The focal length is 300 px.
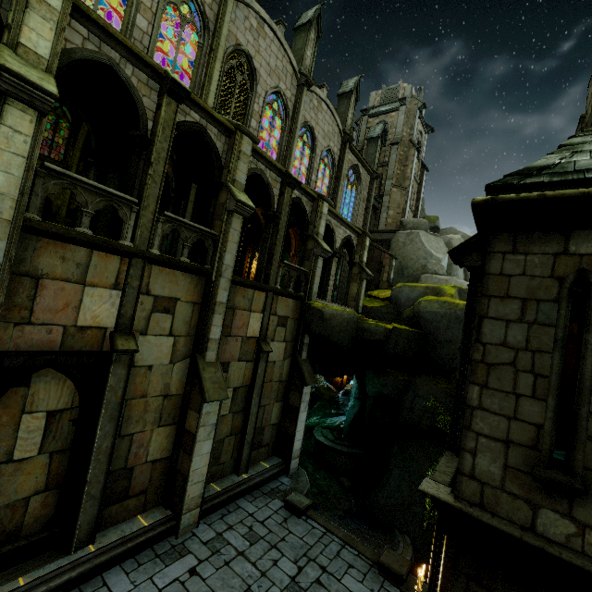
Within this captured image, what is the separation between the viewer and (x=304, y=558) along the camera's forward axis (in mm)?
9641

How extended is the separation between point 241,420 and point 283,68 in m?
19.1

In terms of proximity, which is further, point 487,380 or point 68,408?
point 68,408

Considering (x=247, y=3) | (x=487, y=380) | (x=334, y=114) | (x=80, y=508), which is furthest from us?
(x=334, y=114)

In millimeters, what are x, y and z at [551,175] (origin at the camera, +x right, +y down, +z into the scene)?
(3581, -1690, 4145)

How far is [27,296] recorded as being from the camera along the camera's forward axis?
267 inches

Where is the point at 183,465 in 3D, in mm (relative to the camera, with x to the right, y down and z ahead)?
(-3749, 5663, 9875)

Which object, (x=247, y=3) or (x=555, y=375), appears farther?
(x=247, y=3)

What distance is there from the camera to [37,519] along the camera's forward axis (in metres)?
7.36

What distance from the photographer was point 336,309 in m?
15.1

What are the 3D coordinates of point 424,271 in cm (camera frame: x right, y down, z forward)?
(1104, -211, 2552)

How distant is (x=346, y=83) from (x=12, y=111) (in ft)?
79.7

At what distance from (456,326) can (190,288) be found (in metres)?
13.8

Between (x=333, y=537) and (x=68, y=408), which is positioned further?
(x=333, y=537)

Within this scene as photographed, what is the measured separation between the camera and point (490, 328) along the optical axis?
4.16 m

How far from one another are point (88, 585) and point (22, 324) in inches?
271

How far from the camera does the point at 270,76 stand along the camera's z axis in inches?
646

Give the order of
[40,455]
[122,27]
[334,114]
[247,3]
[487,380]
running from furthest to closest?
[334,114]
[247,3]
[122,27]
[40,455]
[487,380]

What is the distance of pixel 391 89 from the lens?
32.8 meters

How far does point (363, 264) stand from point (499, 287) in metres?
16.6

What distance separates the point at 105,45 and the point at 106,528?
1350cm

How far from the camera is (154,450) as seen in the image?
381 inches

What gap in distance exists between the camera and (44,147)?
2248 cm
